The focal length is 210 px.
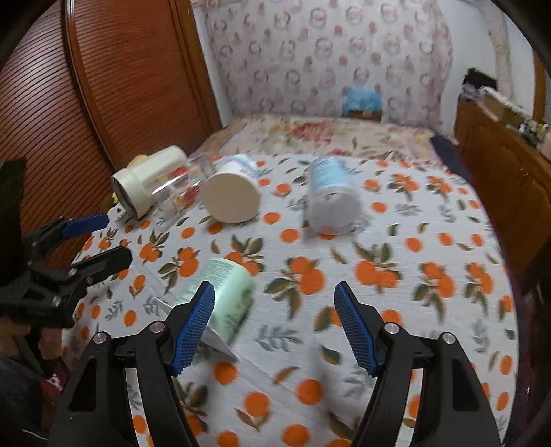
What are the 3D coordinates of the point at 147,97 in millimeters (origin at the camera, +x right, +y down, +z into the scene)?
(-643, -681, 768)

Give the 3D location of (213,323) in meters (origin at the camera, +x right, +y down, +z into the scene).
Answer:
(-0.042, 0.063, 0.133)

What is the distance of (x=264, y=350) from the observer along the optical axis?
0.154 meters

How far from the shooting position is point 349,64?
1.371 meters

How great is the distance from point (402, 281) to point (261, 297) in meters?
0.135

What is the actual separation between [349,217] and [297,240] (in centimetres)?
6.1

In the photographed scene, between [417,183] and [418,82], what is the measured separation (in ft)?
6.216

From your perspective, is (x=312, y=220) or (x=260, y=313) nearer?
(x=260, y=313)

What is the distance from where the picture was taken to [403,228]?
21.4cm

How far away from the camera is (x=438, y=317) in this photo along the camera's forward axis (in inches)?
5.41

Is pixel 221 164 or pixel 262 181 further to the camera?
pixel 221 164

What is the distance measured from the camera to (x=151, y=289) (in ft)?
0.701

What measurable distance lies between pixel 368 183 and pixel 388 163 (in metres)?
0.077

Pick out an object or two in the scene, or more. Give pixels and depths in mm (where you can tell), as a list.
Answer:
- pale green cup (227, 303): 146 mm
- clear printed glass (179, 193)
- cream tumbler (148, 181): 290 mm
- white paper cup (232, 194): 238 mm
- ribbed wooden door (114, 86)
- blue label (330, 173): 212 mm

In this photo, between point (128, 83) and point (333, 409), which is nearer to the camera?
point (333, 409)

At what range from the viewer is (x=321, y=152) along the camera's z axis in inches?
36.43

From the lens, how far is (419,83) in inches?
47.16

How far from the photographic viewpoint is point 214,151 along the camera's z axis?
3.238ft
